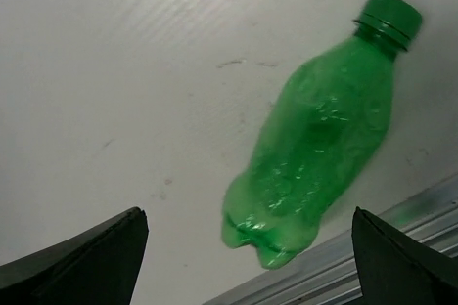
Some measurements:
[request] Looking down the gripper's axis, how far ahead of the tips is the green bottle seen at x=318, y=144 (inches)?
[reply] 2.1
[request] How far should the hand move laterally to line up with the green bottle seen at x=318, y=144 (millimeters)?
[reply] 33 to the right
